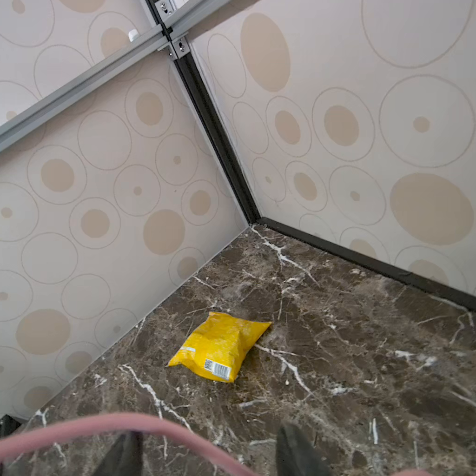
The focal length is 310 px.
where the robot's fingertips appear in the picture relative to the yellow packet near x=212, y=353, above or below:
below
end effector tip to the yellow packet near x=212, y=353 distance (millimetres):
379
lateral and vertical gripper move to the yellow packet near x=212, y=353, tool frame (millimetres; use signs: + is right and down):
7, 234
